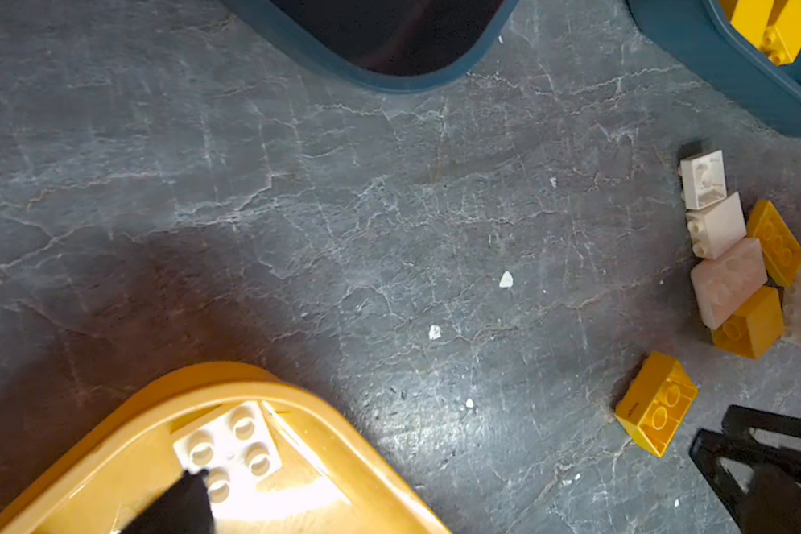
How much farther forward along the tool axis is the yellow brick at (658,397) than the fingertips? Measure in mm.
About 180 millimeters.
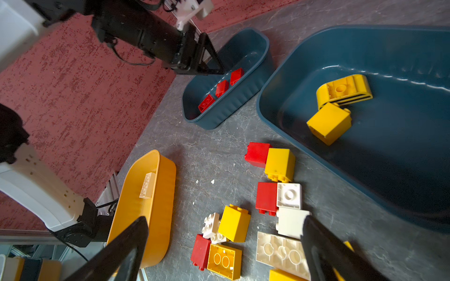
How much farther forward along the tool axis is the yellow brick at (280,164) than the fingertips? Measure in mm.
About 124 millimeters.
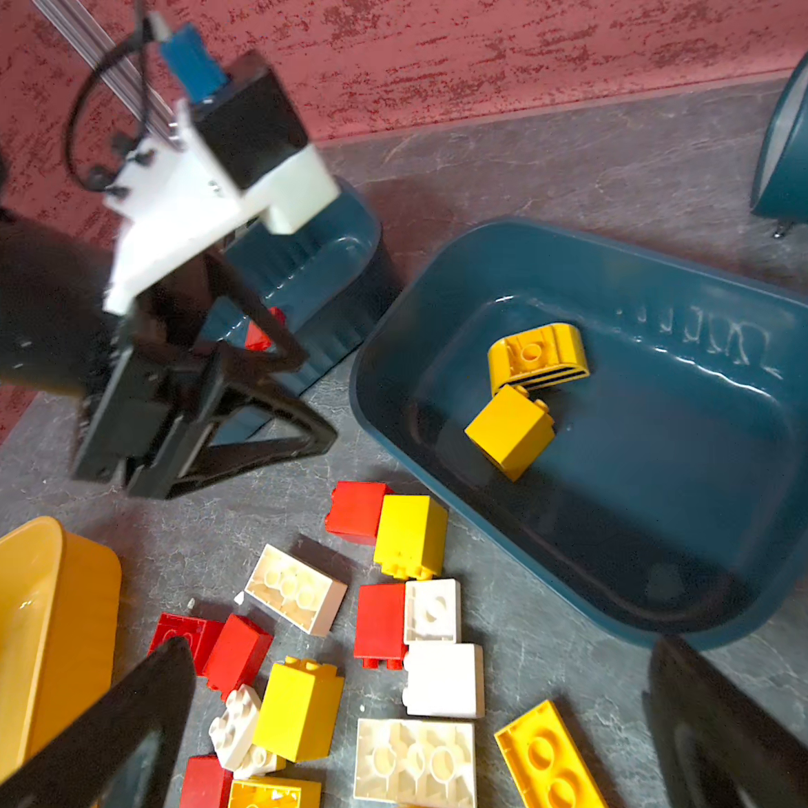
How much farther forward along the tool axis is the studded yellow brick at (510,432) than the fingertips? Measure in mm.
About 173 millimeters.
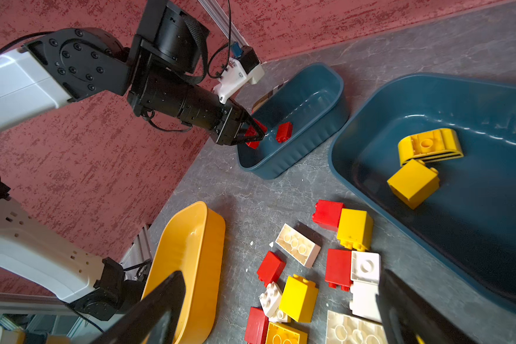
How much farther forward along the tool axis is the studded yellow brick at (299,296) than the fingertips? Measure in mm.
About 91 millimeters.
